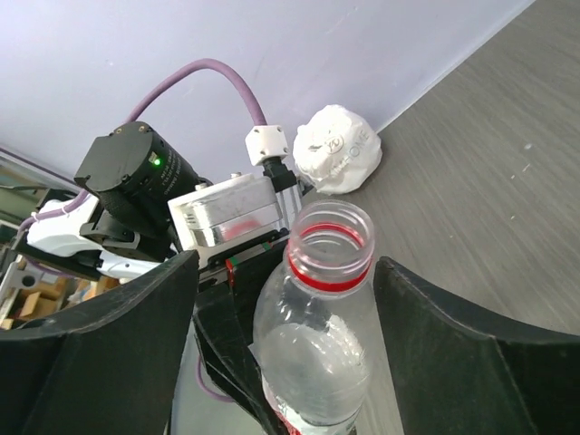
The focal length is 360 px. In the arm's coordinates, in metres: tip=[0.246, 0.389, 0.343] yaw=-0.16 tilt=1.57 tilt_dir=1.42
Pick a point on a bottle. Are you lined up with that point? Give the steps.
Bottle: pixel (317, 298)
Spot straight below the gripper: (523, 397)
Offset right in the image ~ 0.013 m, ignoring height (the point only appears left of the landing spot because of the viewpoint)
Offset up in the image ~ -0.020 m, ignoring height (the point only appears above the landing spot because of the viewpoint)
Image right, in the arm's axes = (cos(yaw), sin(yaw)) = (cos(-0.16), sin(-0.16)) = (0.987, -0.159)
Image up, in the arm's axes = (-sin(yaw), cos(yaw)) = (0.159, 0.987)
Move = offset right * image right + offset up * image up = 0.013 * (0.987, -0.159) + (-0.020) * (0.159, 0.987) = (0.010, -0.022) m
Target = tip + move = (0.246, 0.389) + (0.010, -0.022) = (0.256, 0.367) m
Distance to move = sqrt(0.010**2 + (-0.022)**2) = 0.024 m
Lined up (within 0.02 m)? 0.024 >= 0.02, so no
